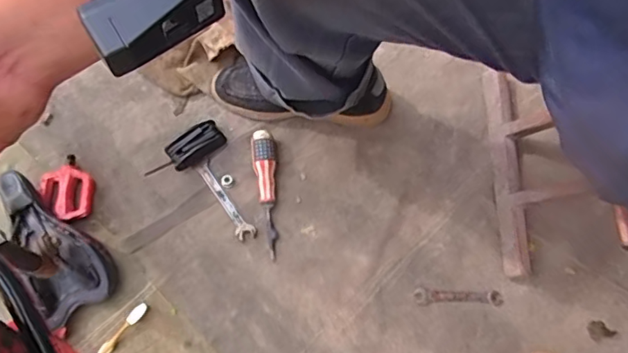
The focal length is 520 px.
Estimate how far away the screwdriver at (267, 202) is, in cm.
76.1
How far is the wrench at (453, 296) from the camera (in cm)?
73.8
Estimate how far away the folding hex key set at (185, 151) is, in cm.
78.3
